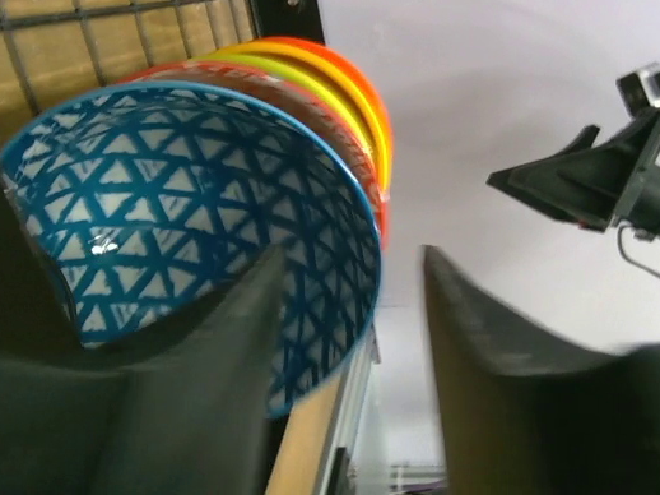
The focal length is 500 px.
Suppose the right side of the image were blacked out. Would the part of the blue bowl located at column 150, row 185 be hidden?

No.

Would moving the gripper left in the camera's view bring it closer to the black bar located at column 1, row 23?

Yes.

